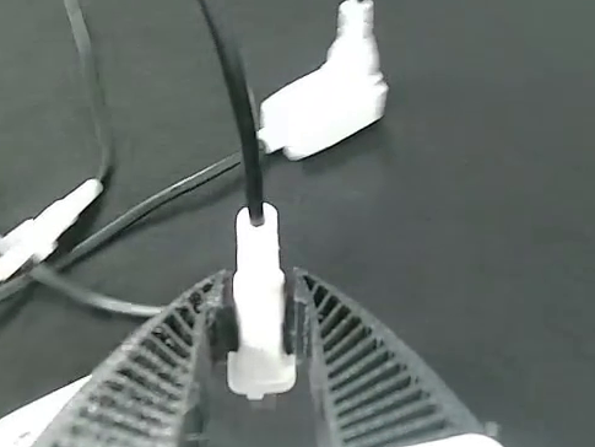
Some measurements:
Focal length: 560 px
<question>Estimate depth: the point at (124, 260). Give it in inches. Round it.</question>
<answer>Close to 9 inches.</answer>
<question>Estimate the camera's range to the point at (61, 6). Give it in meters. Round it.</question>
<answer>Its depth is about 0.31 meters.</answer>
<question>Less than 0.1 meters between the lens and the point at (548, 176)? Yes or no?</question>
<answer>no</answer>
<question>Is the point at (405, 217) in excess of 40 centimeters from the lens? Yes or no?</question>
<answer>no</answer>
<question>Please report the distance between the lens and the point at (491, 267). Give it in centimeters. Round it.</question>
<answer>It's 22 centimeters away.</answer>
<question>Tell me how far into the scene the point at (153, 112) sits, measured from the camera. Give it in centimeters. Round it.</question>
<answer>Roughly 26 centimeters.</answer>
